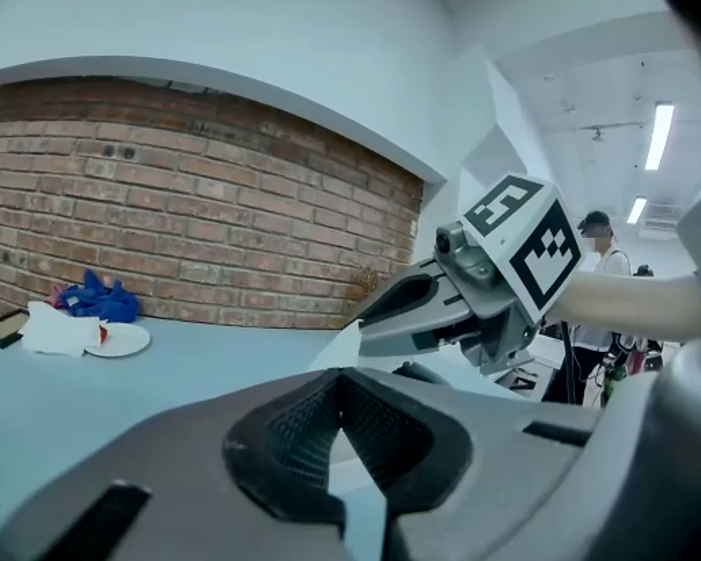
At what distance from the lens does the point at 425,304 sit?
0.151 m

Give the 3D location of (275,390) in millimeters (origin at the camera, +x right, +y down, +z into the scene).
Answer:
(-32, 48, 79)

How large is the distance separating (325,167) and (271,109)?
26.2 cm

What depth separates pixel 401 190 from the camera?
812 mm

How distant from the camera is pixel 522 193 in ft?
0.361

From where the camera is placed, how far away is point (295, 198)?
1.958 ft

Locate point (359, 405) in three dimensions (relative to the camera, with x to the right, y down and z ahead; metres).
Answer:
(0.005, 0.059, 0.090)

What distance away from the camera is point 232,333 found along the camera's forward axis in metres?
0.513

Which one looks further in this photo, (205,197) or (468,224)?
(205,197)

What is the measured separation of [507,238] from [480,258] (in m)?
0.033

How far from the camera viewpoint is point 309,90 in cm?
42.3

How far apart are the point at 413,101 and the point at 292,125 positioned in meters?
0.479

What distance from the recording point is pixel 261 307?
0.597 m

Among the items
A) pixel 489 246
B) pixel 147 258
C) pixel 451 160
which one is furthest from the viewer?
pixel 451 160

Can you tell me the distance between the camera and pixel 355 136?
58.3cm

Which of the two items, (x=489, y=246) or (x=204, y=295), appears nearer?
(x=489, y=246)

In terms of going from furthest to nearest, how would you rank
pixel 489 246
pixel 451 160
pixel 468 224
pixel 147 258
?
pixel 451 160
pixel 147 258
pixel 468 224
pixel 489 246

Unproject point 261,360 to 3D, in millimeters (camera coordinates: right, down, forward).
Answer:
(-197, 182, 421)

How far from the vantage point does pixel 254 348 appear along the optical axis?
0.467 m

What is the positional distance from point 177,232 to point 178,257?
0.067m

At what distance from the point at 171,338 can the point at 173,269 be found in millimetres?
195

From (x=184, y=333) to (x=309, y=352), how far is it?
330 millimetres
